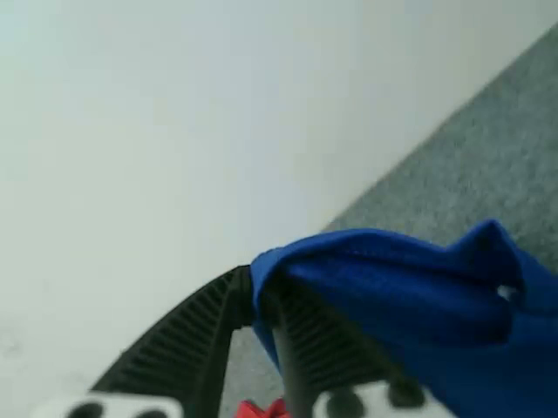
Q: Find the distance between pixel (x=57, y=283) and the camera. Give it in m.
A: 0.545
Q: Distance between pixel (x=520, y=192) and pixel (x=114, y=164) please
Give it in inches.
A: 18.7
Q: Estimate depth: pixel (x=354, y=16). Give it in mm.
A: 483
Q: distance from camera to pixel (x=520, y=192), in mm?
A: 447
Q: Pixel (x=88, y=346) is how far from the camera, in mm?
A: 627
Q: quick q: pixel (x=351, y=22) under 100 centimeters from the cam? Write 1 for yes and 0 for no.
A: 1
